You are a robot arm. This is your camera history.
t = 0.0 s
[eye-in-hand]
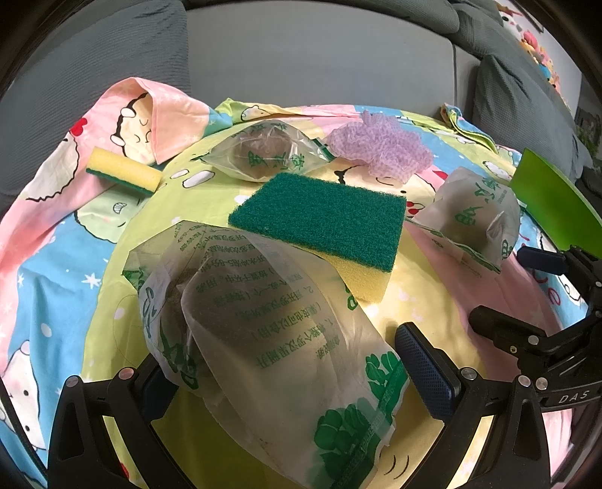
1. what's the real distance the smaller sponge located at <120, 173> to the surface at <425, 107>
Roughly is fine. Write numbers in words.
Sixty-nine centimetres
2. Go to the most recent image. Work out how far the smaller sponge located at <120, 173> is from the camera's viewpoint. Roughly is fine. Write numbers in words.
Eighteen centimetres
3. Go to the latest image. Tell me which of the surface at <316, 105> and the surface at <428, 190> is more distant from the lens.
The surface at <316, 105>
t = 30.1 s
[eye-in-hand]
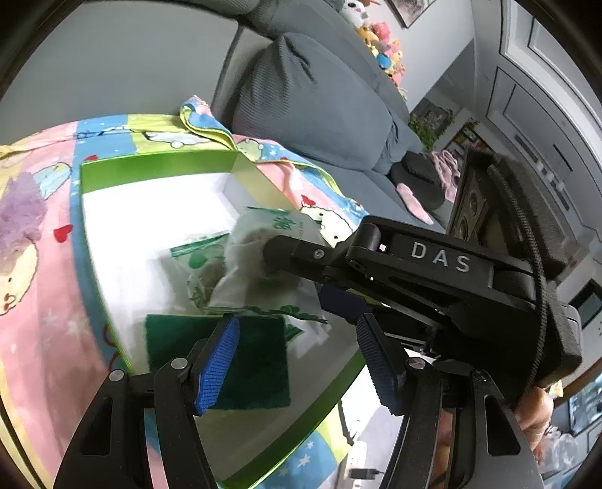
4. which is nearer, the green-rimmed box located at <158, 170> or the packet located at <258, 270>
The packet
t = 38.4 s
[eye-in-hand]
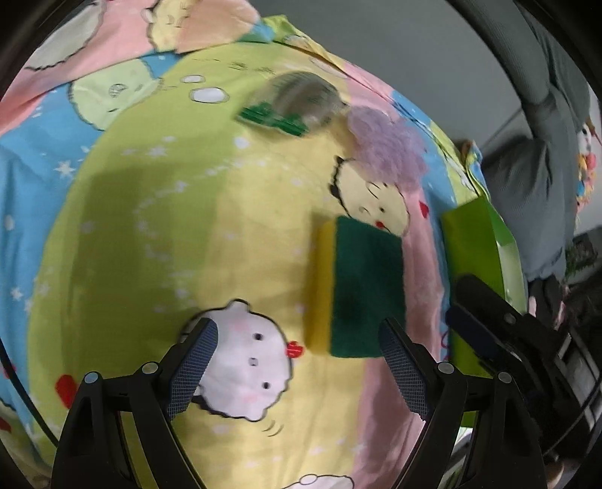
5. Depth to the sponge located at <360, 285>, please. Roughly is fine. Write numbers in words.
Fourteen centimetres
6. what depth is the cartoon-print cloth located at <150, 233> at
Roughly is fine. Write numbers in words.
Twelve centimetres
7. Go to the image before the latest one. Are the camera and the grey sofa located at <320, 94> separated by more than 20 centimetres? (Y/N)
Y
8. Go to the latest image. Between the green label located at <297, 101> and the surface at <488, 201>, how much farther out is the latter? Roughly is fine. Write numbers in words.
Seven centimetres
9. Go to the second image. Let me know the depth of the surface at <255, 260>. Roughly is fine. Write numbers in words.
Thirteen centimetres
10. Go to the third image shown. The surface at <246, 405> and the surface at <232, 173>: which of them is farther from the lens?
The surface at <232, 173>
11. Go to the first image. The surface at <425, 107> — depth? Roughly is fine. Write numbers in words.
Forty-seven centimetres
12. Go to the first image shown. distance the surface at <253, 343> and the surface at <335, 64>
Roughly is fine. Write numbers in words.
Fifty-eight centimetres
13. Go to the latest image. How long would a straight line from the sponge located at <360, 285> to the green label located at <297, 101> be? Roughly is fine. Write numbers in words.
Fourteen centimetres
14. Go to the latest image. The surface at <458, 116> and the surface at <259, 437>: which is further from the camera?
The surface at <458, 116>
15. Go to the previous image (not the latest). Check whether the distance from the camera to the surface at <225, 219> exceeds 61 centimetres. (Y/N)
N
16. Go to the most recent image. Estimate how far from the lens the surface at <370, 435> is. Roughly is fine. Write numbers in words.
Fourteen centimetres
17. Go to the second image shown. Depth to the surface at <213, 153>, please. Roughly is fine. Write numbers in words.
Twenty-five centimetres
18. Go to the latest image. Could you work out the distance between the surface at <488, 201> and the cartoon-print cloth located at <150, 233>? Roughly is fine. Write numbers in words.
Thirty-five centimetres
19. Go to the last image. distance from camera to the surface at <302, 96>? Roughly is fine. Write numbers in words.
Fifteen centimetres
